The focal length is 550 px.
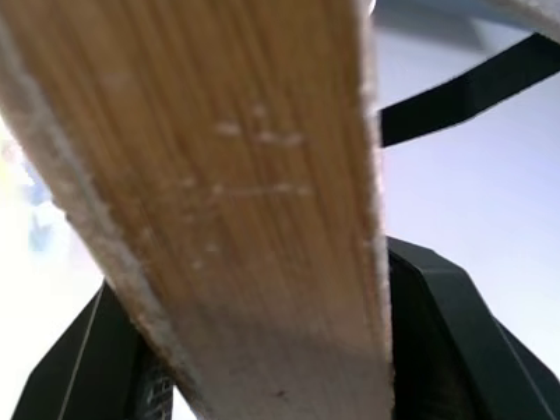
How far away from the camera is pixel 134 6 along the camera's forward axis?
0.148ft

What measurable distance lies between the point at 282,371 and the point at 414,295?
2.0 cm

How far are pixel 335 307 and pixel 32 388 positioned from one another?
36 millimetres

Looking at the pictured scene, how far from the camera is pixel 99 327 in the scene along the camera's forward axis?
6.6 centimetres

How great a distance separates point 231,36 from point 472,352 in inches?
1.69

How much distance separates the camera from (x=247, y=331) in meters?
0.06

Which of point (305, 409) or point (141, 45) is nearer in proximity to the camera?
point (141, 45)

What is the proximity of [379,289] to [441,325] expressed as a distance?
0.01 m

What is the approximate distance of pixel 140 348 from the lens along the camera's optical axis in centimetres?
6.4

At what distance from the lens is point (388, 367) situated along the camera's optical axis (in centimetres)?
6.4

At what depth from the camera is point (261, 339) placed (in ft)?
0.20

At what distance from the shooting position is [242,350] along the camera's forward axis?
0.06m

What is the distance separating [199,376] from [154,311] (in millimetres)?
13

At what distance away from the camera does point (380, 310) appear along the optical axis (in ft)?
0.20

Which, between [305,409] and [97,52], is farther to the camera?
[305,409]

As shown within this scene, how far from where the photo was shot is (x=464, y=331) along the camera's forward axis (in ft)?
0.22

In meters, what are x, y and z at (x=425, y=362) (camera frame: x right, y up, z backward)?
(0.017, -0.018, -0.068)

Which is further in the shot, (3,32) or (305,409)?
(305,409)

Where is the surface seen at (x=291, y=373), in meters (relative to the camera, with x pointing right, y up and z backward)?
(0.001, -0.019, -0.065)

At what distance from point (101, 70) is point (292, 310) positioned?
31mm

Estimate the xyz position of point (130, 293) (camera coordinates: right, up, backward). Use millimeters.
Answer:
(-16, -9, -58)
